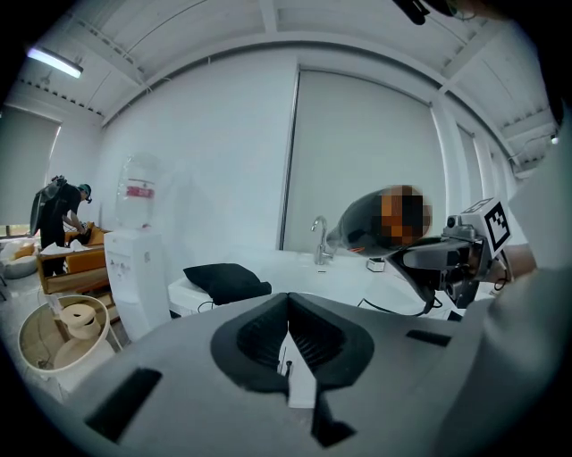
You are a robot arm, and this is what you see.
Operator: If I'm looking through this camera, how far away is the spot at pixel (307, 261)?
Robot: I'd estimate 0.732 m.
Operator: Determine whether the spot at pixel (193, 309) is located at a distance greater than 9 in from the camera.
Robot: Yes.
